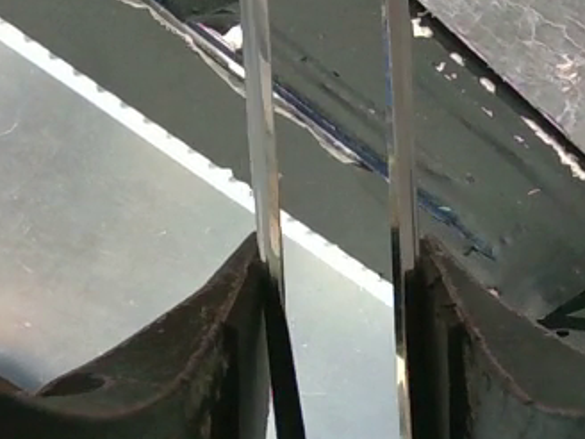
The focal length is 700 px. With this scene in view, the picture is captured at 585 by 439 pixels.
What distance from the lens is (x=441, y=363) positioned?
8.9cm

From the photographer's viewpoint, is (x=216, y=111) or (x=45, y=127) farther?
(x=45, y=127)

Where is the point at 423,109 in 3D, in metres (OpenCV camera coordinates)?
(0.048, -0.040, 0.251)

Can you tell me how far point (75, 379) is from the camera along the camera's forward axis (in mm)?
80

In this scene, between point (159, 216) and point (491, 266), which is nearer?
point (491, 266)

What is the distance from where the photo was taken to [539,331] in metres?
0.09

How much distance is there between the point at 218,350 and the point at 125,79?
0.21 m

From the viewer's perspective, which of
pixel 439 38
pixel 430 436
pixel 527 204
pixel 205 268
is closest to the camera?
pixel 430 436

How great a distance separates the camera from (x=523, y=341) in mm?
88

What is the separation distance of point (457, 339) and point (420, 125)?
17.8 centimetres

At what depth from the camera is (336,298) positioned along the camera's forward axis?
0.36 metres

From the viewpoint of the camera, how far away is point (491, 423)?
6.1 centimetres

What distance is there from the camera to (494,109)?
0.799 feet

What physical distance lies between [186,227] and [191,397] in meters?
0.28

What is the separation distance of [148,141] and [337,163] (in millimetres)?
82

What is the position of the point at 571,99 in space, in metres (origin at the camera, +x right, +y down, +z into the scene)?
(0.097, -0.042, 0.233)

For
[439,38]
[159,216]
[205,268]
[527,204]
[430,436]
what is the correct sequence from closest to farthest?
1. [430,436]
2. [439,38]
3. [527,204]
4. [159,216]
5. [205,268]

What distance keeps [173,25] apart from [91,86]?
0.178ft

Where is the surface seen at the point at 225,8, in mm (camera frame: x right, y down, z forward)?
(-23, -73, 239)

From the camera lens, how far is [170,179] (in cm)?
31.7

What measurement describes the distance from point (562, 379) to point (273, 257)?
6.7 cm

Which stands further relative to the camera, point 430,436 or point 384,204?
point 384,204

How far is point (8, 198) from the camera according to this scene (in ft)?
1.19
